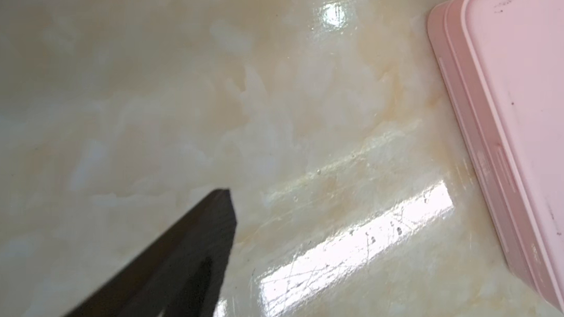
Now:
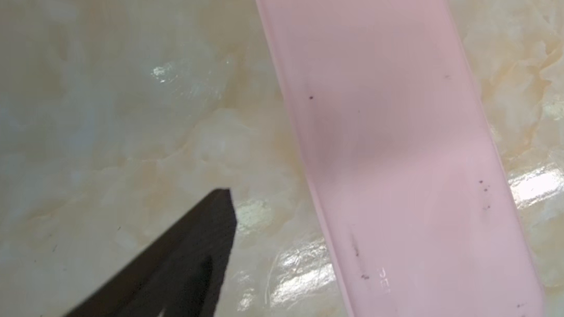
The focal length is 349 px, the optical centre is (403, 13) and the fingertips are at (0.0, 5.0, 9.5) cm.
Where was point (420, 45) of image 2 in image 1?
out of view
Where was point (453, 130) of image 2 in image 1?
out of view
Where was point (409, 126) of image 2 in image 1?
out of view
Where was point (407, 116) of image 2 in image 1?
out of view
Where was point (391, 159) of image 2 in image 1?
out of view
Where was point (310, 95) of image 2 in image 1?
[511, 101]
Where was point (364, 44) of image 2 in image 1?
[540, 59]
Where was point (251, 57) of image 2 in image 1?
[403, 75]
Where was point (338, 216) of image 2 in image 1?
[536, 191]
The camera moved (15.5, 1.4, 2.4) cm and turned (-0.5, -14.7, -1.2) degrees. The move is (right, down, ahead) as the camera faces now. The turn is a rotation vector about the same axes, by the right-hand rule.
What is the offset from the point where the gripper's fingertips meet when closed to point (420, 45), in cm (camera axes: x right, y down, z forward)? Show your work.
Same point in image 1: out of view, so can't triangulate
Depth by eye ≈ 16.9 cm
Right of the camera = (x − centre x) × depth ÷ focal length = (420 − 403) × 16.9 ÷ 349 = 0.8 cm
Down from the camera = (y − centre y) × depth ÷ focal length = (45 − 13) × 16.9 ÷ 349 = 1.5 cm
From the fingertips = (right, down, depth) − fingertips = (0.8, 1.5, 16.9) − (0.0, 5.0, 9.5) = (0.8, -3.5, 7.4) cm
Between the fingers? no
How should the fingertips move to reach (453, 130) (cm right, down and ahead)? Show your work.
Same point in image 1: out of view, so can't triangulate
Depth by eye ≈ 16.6 cm
Right of the camera ≈ 2.4 cm
Down from the camera ≈ 5.2 cm
From the fingertips = (right, down, depth) − fingertips = (2.4, 5.2, 16.6) − (0.0, 5.0, 9.5) = (2.4, 0.2, 7.1) cm
Between the fingers? no
